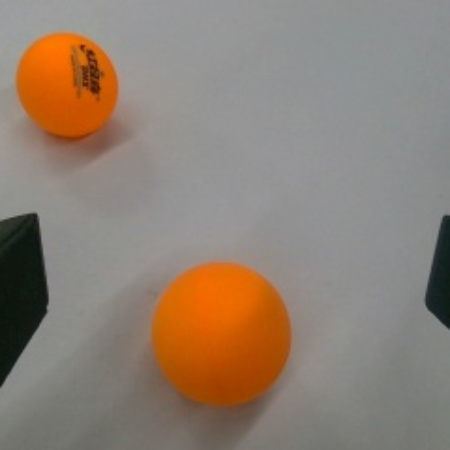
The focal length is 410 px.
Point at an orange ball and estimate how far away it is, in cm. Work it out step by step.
Pixel: (222, 332)
Edges: (221, 263), (221, 405)
Size in pixels = 405 - 263 = 142 px
Real size ≈ 3.9 cm
Distance from the camera = focal length × real size / size in pixels = 410 × 3.9 / 142 = 11.3 cm
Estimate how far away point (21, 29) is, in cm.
21.4
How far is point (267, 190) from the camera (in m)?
0.176
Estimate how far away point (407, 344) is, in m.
0.146
